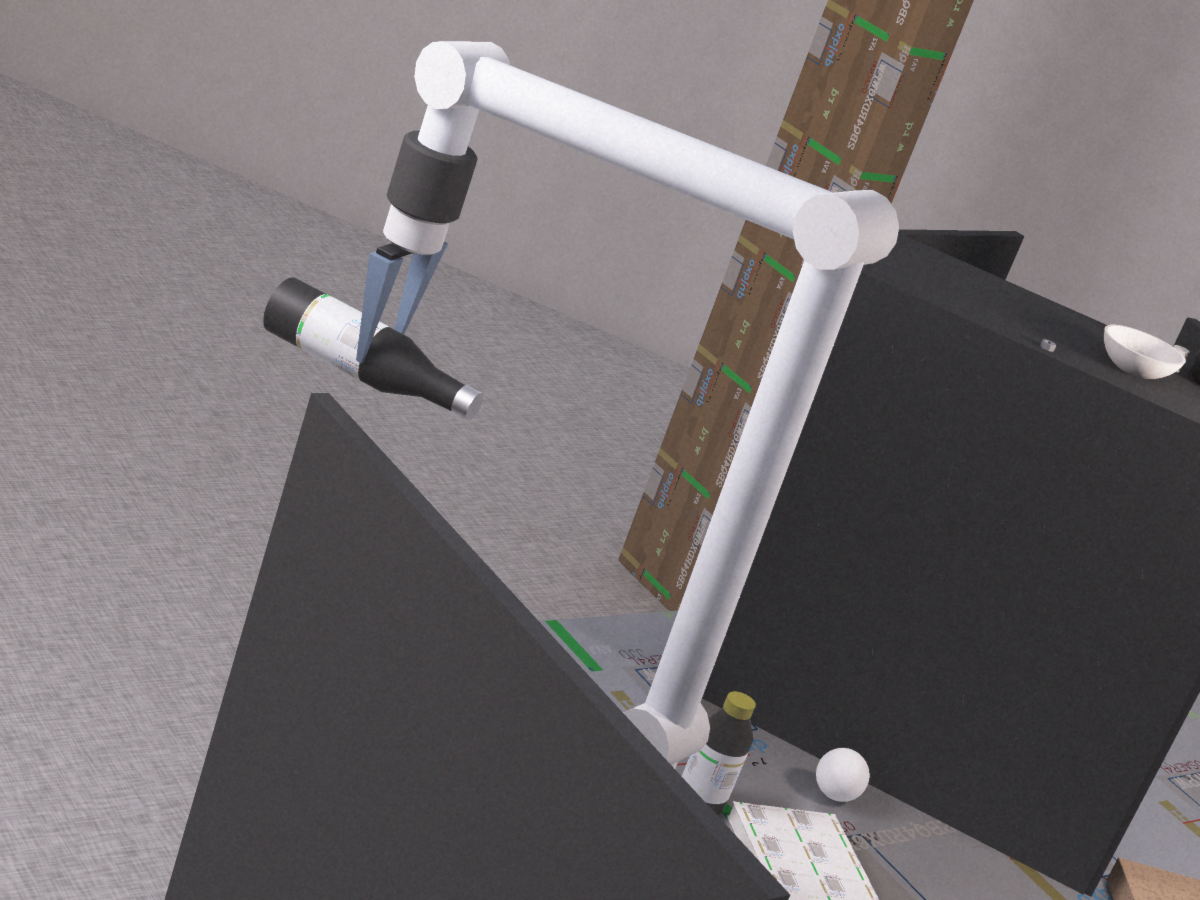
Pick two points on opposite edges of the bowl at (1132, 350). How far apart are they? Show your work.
Real size ≈ 7.8 cm
Endpoints: (1104, 336), (1174, 371)
Size in pixels = √((1174 - 1104)² + (371 - 336)²) = 78 px
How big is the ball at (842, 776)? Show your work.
Real size ≈ 5.6 cm
Endpoints: (842, 748), (842, 801)
Size in pixels = 801 - 748 = 53 px
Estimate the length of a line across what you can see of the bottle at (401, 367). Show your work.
Real size ≈ 23.7 cm
Endpoints: (270, 298), (478, 408)
Size in pixels = √((478 - 270)² + (408 - 298)²) = 235 px
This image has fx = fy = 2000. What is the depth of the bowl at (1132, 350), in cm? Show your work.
Distance = focal length · real size / size in pixels = 2000 · 7.8 / 78 = 200.0 cm
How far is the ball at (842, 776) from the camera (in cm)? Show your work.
Distance = focal length · real size / size in pixels = 2000 · 5.6 / 53 = 211.3 cm
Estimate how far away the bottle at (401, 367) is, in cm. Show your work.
Distance = focal length · real size / size in pixels = 2000 · 23.7 / 235 = 201.7 cm
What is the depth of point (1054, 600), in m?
2.066
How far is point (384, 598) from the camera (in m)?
1.850
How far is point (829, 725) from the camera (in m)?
2.204
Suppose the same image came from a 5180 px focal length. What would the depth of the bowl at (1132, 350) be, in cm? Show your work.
Distance = focal length · real size / size in pixels = 5180 · 7.8 / 78 = 518.0 cm
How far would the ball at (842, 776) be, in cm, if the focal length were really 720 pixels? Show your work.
Distance = focal length · real size / size in pixels = 720 · 5.6 / 53 = 76.1 cm
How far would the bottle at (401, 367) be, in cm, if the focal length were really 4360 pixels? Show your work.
Distance = focal length · real size / size in pixels = 4360 · 23.7 / 235 = 439.7 cm
